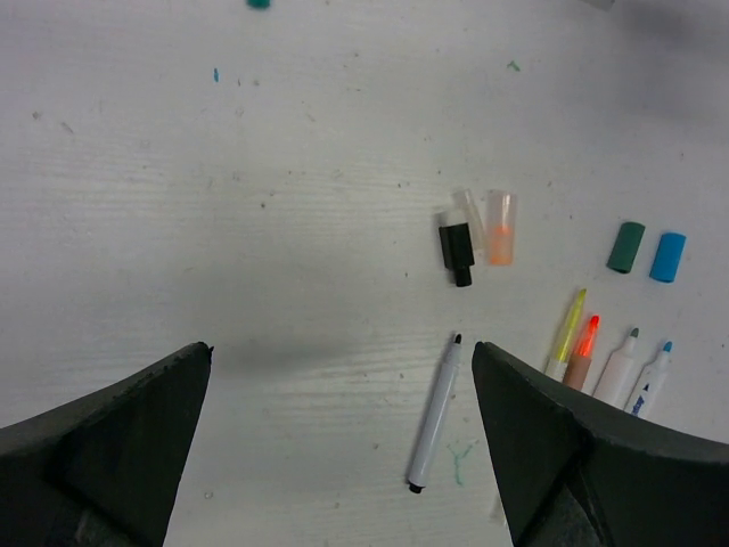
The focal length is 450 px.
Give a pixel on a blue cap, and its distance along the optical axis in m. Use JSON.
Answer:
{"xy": [668, 255], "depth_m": 0.274}

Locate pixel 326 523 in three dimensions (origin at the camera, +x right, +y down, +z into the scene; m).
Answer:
(-0.024, 0.130, 0.232)

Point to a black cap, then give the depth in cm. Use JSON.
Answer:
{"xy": [456, 252], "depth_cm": 23.1}

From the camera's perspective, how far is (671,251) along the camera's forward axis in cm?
27.4

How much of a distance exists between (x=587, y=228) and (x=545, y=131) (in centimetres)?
6.3

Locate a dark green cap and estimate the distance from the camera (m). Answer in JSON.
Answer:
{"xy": [625, 247], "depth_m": 0.265}

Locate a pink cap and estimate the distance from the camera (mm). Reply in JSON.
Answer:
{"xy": [502, 228], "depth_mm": 241}

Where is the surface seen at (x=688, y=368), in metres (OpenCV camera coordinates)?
(0.210, 0.061, 0.290)

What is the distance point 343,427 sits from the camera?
231 mm

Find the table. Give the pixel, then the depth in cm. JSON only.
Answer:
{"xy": [171, 171], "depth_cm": 20.4}

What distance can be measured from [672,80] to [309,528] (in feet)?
1.116

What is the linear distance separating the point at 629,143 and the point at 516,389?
0.230 m

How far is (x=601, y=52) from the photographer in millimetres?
261

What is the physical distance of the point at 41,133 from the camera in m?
0.190

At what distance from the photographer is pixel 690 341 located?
29.0cm

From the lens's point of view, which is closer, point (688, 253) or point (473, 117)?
point (473, 117)

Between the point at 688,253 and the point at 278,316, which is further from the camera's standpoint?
the point at 688,253

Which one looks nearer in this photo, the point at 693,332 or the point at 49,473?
the point at 49,473

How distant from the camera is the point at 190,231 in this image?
0.681 ft

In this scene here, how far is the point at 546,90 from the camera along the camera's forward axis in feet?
0.829

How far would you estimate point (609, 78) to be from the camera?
0.263 meters

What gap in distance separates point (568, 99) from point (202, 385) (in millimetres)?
247
